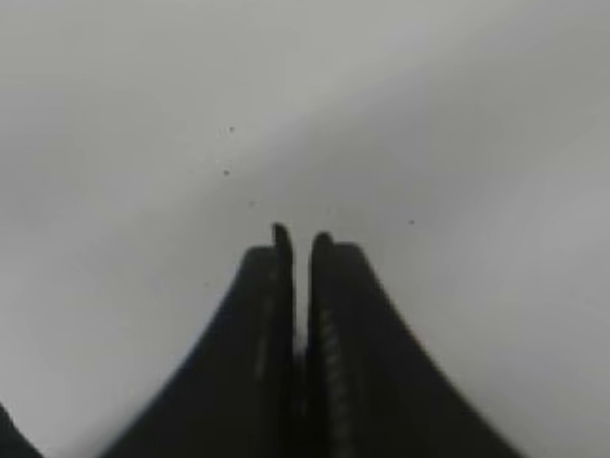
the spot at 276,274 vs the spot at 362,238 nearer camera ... the spot at 276,274
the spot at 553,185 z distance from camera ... 0.331 metres
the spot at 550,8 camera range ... 0.365 metres
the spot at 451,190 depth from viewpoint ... 0.345 metres
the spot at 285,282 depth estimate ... 0.106 metres
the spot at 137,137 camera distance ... 0.420 metres
